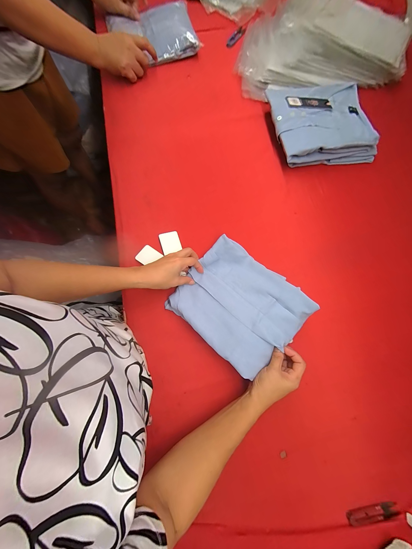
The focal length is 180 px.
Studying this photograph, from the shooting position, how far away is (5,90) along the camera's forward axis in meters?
0.499

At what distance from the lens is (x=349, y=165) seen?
51.5 centimetres

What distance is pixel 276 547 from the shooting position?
1.078ft

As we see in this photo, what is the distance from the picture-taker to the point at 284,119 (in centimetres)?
46.4

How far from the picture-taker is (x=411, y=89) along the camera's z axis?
57.4 centimetres

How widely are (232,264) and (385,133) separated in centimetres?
61.3

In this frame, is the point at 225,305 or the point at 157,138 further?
the point at 157,138

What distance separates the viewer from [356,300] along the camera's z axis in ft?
1.511

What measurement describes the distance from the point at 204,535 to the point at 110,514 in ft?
1.068

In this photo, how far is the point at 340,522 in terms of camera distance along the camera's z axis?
0.342 meters

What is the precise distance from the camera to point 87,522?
0.488ft

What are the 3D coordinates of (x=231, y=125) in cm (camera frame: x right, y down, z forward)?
(7.2, -43.1, 53.0)

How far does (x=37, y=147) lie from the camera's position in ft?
2.064

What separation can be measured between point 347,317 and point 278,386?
0.896 feet

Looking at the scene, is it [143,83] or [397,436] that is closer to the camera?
[397,436]

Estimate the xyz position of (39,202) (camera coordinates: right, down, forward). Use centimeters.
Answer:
(-110.4, -47.6, 121.4)

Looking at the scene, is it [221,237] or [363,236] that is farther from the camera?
[363,236]

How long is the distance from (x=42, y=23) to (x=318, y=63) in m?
0.726

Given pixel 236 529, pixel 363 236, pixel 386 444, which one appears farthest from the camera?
pixel 363 236

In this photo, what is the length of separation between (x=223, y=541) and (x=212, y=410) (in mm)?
210

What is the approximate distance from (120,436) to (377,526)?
1.735 feet

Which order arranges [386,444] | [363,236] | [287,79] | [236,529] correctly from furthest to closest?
[287,79] > [363,236] > [386,444] > [236,529]

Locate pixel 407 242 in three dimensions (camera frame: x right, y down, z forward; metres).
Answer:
(0.533, -0.085, 0.483)
